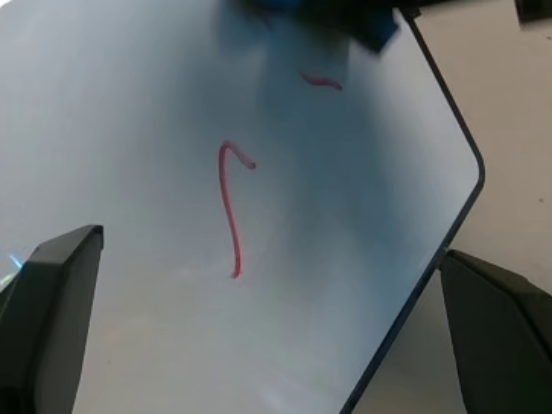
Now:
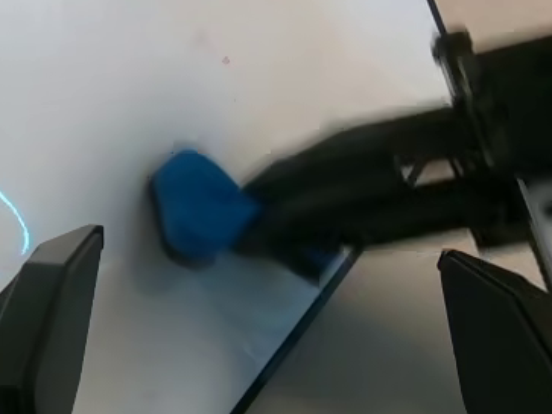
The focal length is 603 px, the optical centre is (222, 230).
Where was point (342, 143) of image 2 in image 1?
moved
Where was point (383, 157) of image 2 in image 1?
moved
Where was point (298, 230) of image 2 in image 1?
moved
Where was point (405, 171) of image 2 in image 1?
moved
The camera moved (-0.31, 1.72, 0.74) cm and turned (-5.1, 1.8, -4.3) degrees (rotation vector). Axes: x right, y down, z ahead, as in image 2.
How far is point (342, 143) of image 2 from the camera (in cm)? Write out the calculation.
Match in image 1: it moved, so can't triangulate
Estimated depth ~ 20.0 cm
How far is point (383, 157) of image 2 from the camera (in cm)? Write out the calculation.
Match in image 1: it moved, so can't triangulate
Estimated depth ~ 19.3 cm
